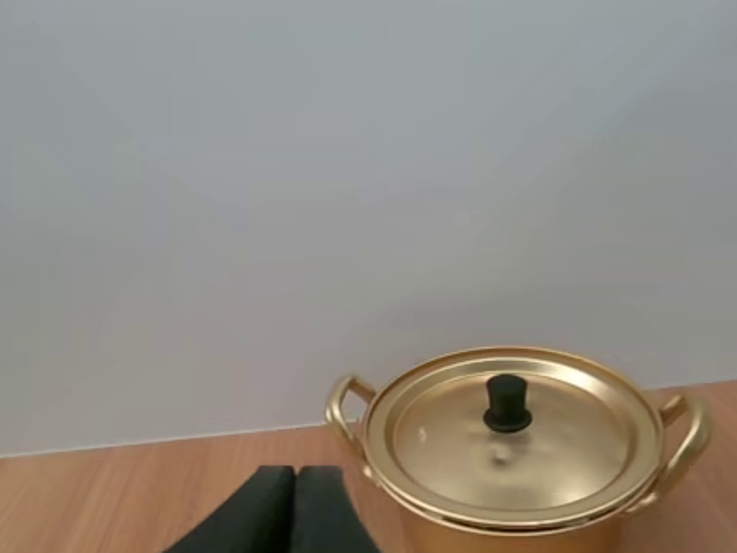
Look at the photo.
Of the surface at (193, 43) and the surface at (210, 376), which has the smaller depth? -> The surface at (193, 43)
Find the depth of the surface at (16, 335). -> Around 488 mm
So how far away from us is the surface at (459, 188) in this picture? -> Around 455 mm
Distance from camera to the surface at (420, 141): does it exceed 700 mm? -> No
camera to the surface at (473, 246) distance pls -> Around 472 mm
